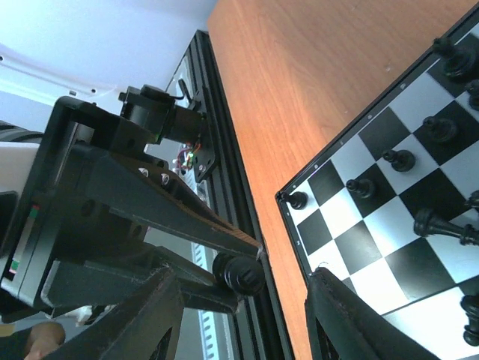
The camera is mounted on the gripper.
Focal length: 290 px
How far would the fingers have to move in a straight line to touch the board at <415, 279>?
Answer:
approximately 14.5 centimetres
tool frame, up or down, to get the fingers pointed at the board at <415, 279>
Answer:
down
